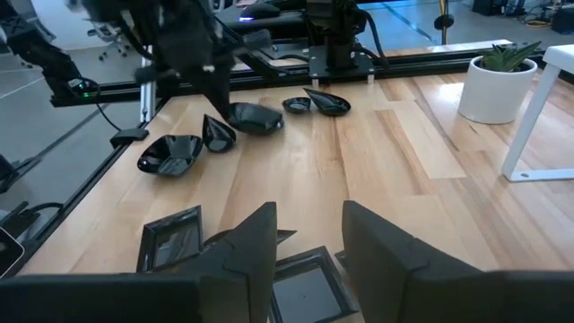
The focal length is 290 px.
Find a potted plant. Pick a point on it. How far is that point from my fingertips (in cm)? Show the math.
Where the fingertips would meet: pixel (313, 213), depth ≈ 10.9 cm
Potted plant: pixel (500, 70), depth ≈ 38.1 cm
Ahead = object depth - fingertip depth = 38.1 - 10.9 = 27.2 cm
Right of the fingertips ≈ 27.5 cm
Down from the fingertips ≈ -14.2 cm
Straight-line distance = sqrt(ahead^2 + right^2 + down^2) = sqrt(27.2^2 + 27.5^2 + (-14.2)^2) = 41.2 cm
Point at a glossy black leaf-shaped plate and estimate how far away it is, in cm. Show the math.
Location: (170, 155)
Edges: (142, 154), (198, 156)
Apparent span = sqrt((198 - 142)^2 + (156 - 154)^2) = 56 px
Actual span ≈ 7.5 cm
Distance = focal length * actual span / apparent span = 290 * 7.5 / 56 = 38.8 cm
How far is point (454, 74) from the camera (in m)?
0.556
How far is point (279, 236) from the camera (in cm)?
26.4
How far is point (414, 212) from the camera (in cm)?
29.5
